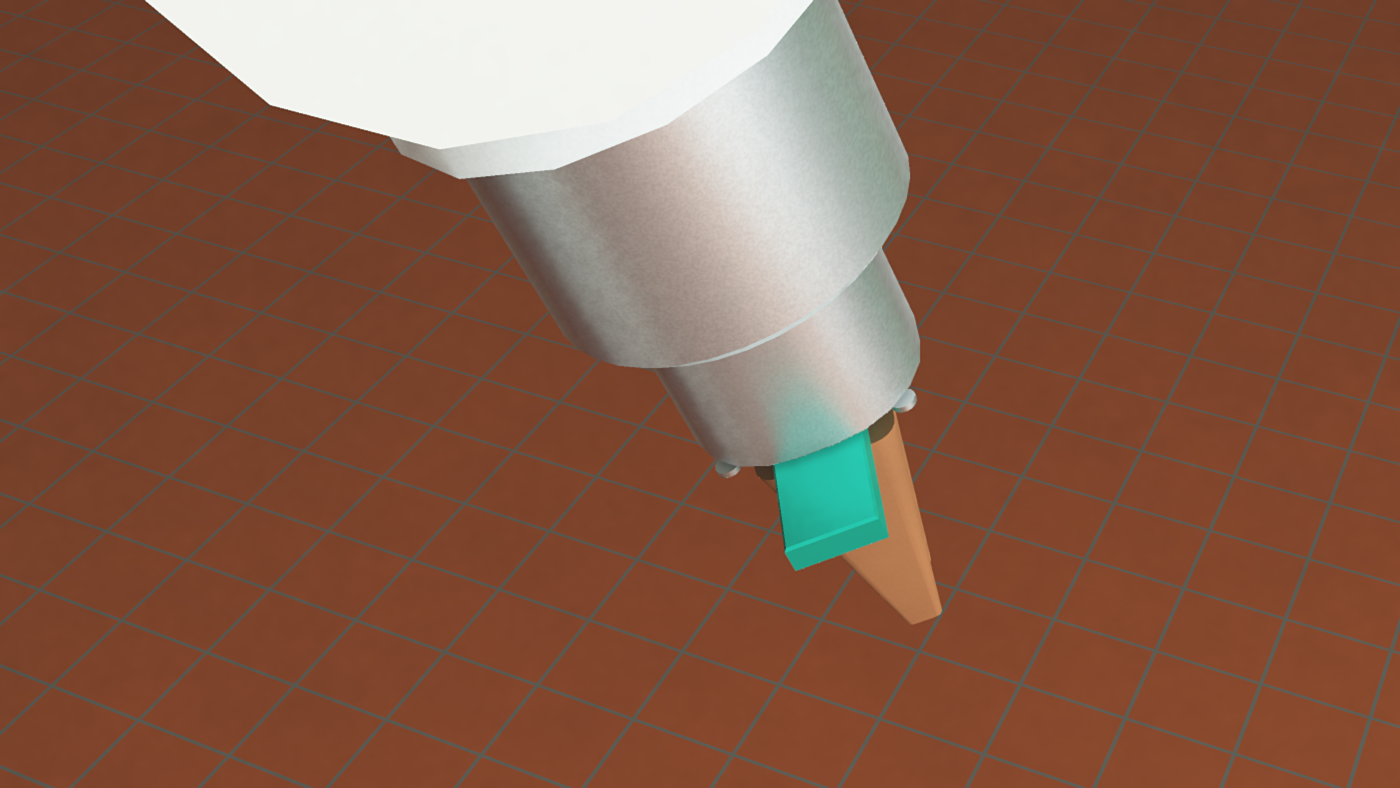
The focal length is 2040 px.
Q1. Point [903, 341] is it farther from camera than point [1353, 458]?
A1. No.

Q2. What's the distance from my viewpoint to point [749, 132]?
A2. The distance between the camera and point [749, 132] comes out to 0.322 m.

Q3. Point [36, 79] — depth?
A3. In this image, the depth of point [36, 79] is roughly 1.404 m.

